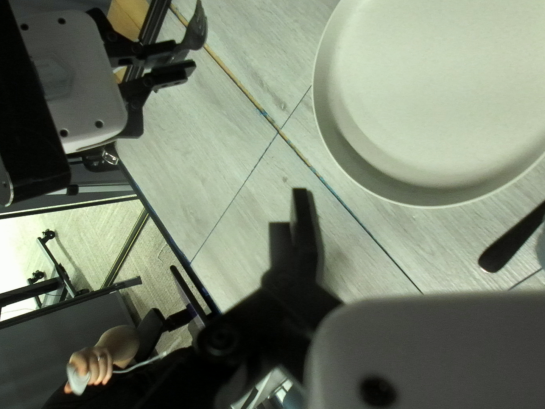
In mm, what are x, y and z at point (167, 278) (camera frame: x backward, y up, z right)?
(-2278, -414, -587)

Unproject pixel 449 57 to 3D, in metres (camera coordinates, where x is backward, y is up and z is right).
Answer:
(-0.397, 0.140, 0.168)

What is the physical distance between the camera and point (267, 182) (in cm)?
57.1

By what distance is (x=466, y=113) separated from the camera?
1.300 feet

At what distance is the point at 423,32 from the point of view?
0.407 metres

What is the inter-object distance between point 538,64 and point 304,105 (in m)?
0.244

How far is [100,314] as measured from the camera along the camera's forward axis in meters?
2.347

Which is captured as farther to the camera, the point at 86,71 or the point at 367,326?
the point at 86,71

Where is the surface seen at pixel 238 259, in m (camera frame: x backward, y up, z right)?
(-0.633, -0.085, -0.053)

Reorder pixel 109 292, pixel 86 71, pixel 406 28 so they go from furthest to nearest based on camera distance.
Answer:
1. pixel 109 292
2. pixel 406 28
3. pixel 86 71

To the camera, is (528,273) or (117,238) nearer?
(528,273)

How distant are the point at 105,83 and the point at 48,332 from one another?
7.344 ft

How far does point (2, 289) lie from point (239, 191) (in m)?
3.530

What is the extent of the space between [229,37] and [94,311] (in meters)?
2.185

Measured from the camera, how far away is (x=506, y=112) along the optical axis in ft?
1.229

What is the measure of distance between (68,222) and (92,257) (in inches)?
14.38

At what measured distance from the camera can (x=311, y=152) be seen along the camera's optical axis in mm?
518

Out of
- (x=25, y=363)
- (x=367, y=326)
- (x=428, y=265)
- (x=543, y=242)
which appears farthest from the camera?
(x=25, y=363)

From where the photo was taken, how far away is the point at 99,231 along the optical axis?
2688 mm

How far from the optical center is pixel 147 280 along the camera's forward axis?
241.3 centimetres

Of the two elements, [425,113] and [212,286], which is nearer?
[425,113]

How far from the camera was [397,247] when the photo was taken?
1.528 ft

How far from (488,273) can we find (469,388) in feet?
1.274
